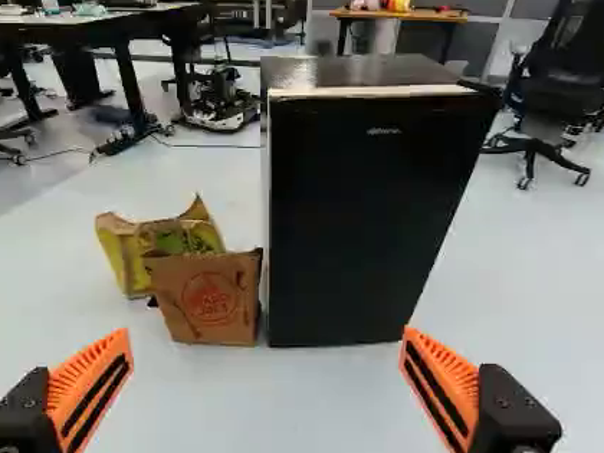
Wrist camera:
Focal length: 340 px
The distance between the lens and the spot at 531,28 is 3170 mm.
Measured from the camera, the spot at 256,361 is 1060 mm away.
Of the spot at 466,66 and the spot at 565,199, the camera is farther from the spot at 466,66.
The spot at 102,332 and the spot at 466,66 sit about 3609 mm from each other.
Looking at the spot at 245,423 and the spot at 102,332, what sits nearer the lens is the spot at 245,423.
In camera coordinates, the spot at 286,66 has a depth of 908 mm.
The spot at 531,28 and the spot at 286,66 are 3193 mm apart.
